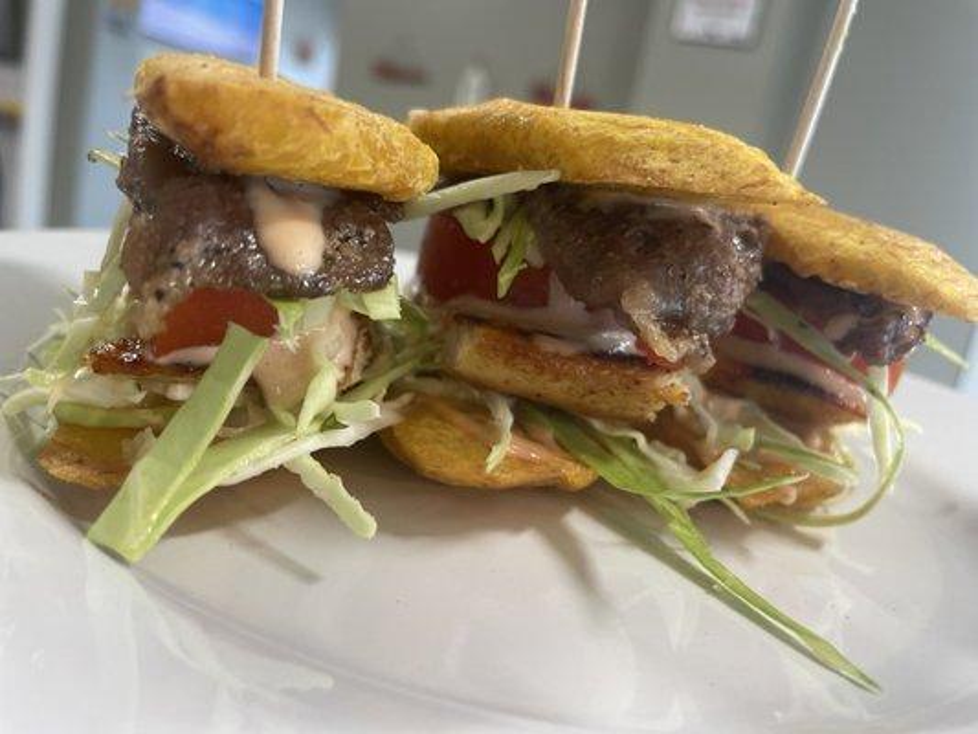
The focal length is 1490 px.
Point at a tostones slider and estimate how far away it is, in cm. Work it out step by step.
Location: (580, 276)
Endpoints: (415, 467), (705, 129)
Size in the image = √((705 - 415)² + (467 - 129)²) = 445 px
Physical size ≈ 8.0 cm
Distance from the camera = focal length · physical size / size in the image = 1490 · 8.0 / 445 = 26.8 cm
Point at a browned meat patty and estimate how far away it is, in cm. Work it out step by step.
Location: (224, 232)
Endpoints: (118, 184), (393, 265)
Size in the image = √((393 - 118)² + (265 - 184)²) = 287 px
Physical size ≈ 4.5 cm
Distance from the camera = focal length · physical size / size in the image = 1490 · 4.5 / 287 = 23.4 cm
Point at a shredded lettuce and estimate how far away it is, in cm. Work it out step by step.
Location: (685, 531)
Endpoints: (523, 406), (876, 689)
Size in the image = √((876 - 523)² + (689 - 406)²) = 452 px
Physical size ≈ 8.2 cm
Distance from the camera = focal length · physical size / size in the image = 1490 · 8.2 / 452 = 27.0 cm
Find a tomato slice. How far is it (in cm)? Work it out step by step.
Location: (472, 268)
Endpoints: (422, 248), (547, 300)
Size in the image = √((547 - 422)² + (300 - 248)²) = 135 px
Physical size ≈ 2.6 cm
Distance from the camera = focal length · physical size / size in the image = 1490 · 2.6 / 135 = 28.7 cm
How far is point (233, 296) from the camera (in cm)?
23.8
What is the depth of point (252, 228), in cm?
23.3
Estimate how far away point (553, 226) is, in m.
0.270
